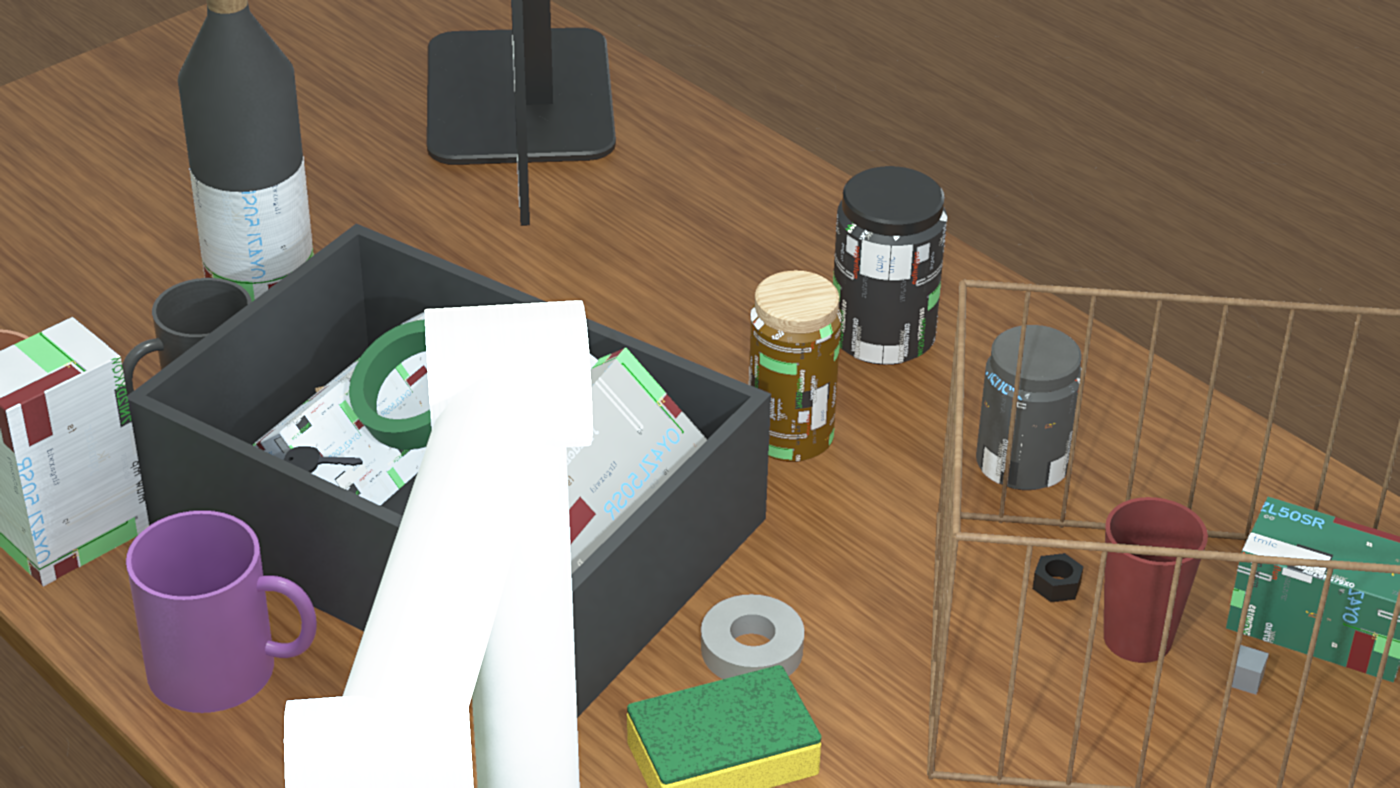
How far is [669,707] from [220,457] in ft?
1.201

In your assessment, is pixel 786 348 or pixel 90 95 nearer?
pixel 786 348

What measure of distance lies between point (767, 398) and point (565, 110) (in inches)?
23.04

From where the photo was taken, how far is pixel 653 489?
68.56 inches

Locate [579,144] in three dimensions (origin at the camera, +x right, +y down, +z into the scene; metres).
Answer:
(-0.108, -0.224, 2.230)

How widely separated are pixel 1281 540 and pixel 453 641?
797 millimetres

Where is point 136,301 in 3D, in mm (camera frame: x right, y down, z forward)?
(-466, -76, 2056)

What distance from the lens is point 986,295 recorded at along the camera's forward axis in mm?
2078

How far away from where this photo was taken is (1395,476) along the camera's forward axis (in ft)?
9.924

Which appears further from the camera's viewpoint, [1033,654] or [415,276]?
[415,276]

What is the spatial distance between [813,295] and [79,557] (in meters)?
0.568

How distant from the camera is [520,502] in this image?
1.203 meters

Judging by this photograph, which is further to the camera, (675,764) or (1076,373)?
(1076,373)

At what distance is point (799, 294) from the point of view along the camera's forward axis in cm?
184.1

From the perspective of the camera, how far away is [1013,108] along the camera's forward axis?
12.008 feet

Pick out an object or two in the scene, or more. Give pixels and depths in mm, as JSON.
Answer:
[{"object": "bottle", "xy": [244, 151], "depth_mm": 1886}, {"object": "monitor", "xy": [487, 95], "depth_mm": 2291}]

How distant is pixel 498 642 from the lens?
130.8 cm

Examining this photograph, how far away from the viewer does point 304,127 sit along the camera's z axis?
2.263 m
